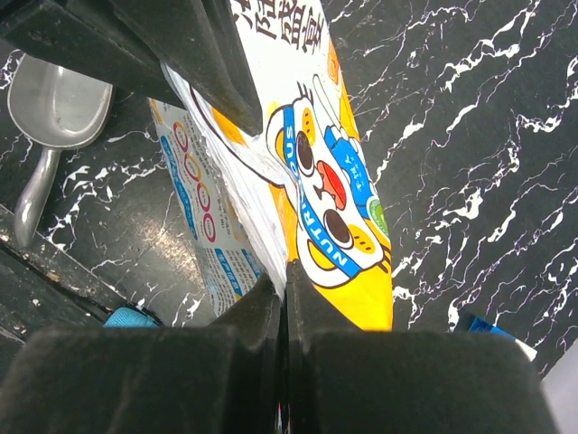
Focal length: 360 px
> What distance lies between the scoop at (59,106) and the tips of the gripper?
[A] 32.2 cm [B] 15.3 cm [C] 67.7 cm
[A] 32.2 cm
